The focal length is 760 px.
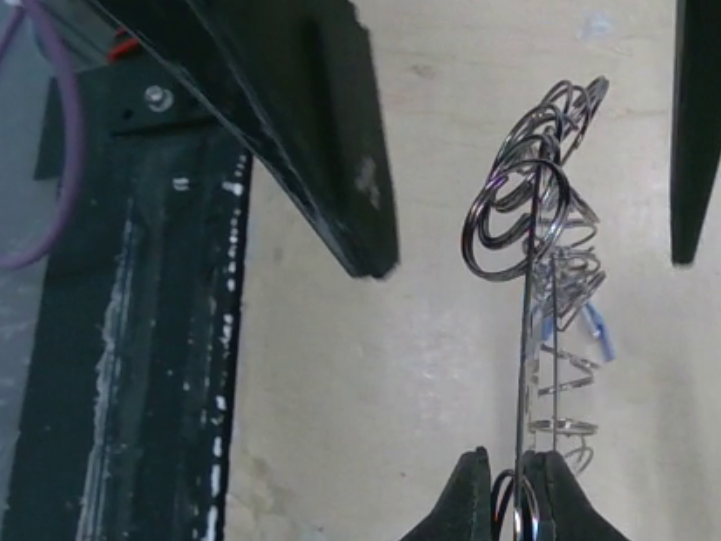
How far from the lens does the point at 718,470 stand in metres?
0.27

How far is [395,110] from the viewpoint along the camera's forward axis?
15.23 inches

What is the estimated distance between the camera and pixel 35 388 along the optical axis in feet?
1.35

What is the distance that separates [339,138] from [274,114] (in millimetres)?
21

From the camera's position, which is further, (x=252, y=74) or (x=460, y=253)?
(x=460, y=253)

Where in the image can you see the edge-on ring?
[533,358]

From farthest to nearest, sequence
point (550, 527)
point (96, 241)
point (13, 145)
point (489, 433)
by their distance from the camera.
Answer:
point (13, 145) → point (96, 241) → point (489, 433) → point (550, 527)

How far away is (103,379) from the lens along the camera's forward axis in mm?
396

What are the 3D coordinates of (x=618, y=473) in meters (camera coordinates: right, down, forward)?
(0.101, 0.080, 0.282)

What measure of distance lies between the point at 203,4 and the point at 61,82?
1.256 ft

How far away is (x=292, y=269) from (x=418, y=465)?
4.59 inches

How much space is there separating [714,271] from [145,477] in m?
0.27

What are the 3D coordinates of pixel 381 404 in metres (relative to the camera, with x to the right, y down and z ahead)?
(0.010, 0.059, 0.337)

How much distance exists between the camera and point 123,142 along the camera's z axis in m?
0.45

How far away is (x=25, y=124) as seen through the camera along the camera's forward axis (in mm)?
484

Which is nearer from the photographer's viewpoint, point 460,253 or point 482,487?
point 482,487

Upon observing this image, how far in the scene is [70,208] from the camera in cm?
44.3

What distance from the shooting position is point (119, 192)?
17.20 inches
